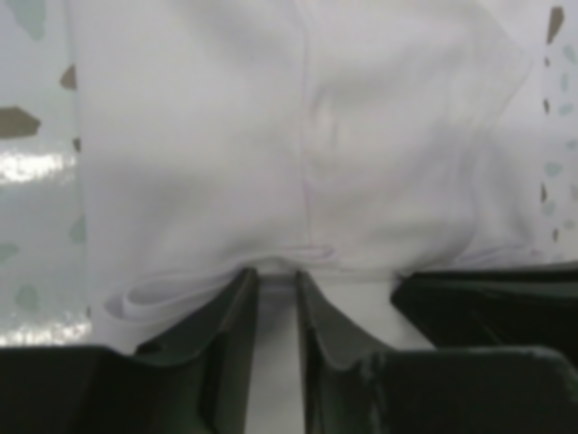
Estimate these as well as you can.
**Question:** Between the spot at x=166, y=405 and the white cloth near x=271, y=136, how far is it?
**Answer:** About 11.6 cm.

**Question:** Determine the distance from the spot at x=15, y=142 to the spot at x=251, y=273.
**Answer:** About 9.5 cm.

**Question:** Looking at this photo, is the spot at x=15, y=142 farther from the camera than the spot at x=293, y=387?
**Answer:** Nope

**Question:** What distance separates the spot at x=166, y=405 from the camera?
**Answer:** 5.1 cm or so.

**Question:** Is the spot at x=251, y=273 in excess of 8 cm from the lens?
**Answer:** Yep

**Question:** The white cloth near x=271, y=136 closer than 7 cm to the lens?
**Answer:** Nope

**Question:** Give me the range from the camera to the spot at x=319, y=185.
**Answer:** I'd estimate 15.5 cm.

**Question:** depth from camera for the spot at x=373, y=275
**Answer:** I'd estimate 16.7 cm.

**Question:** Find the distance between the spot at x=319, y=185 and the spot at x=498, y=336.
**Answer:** About 9.2 cm apart.

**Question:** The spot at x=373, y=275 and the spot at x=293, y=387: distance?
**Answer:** 6.3 cm or so.

